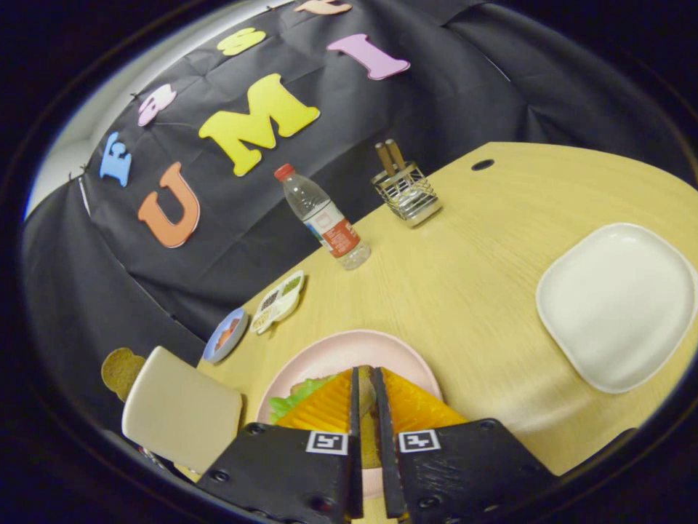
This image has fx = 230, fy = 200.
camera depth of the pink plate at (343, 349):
240 mm
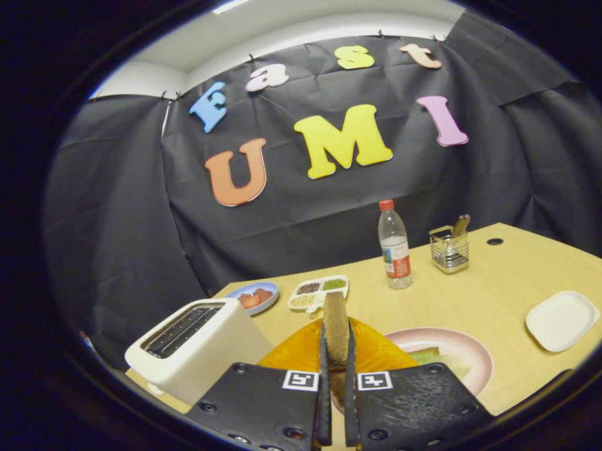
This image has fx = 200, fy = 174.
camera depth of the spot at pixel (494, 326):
159 mm
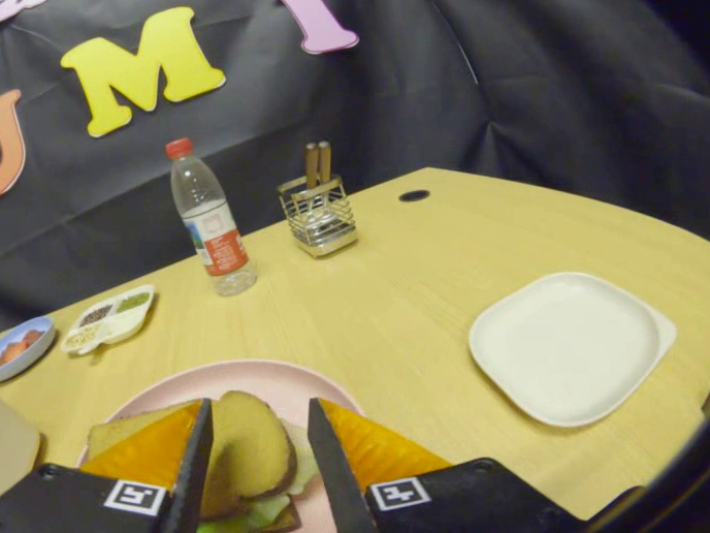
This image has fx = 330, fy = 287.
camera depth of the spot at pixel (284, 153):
767 mm
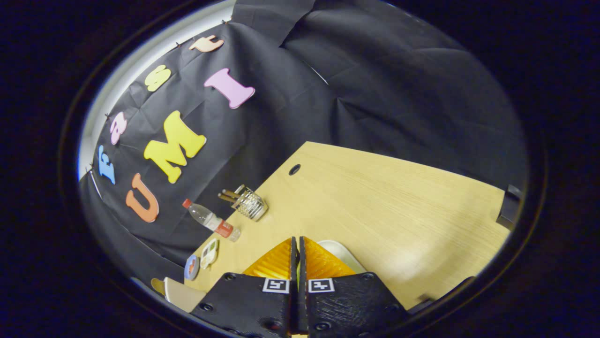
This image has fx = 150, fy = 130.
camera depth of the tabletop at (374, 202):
254 mm
